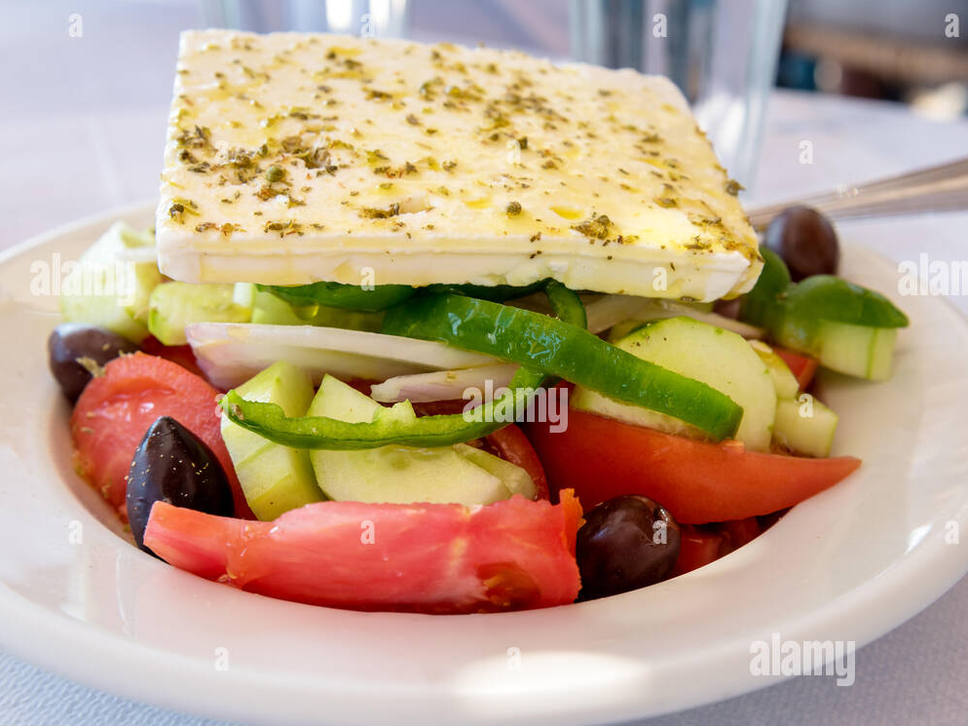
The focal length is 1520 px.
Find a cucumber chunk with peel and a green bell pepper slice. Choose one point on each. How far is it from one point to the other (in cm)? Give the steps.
Cucumber chunk with peel: at (400, 461), depth ≈ 26.3 cm
Green bell pepper slice: at (391, 416), depth ≈ 26.3 cm
Offset in the image plane ≈ 0.8 cm
Depth offset = 26.3 - 26.3 = 0.0 cm
Distance = sqrt(offset in the image plane^2 + depth offset^2) = sqrt(0.8^2 + 0.0^2) = 0.8 cm
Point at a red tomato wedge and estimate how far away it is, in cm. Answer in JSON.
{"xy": [385, 552], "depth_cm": 24.1}
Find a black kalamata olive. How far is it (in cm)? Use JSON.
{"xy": [174, 476], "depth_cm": 26.0}
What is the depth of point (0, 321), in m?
0.32
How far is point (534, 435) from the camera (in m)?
0.28
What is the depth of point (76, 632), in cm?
22.5
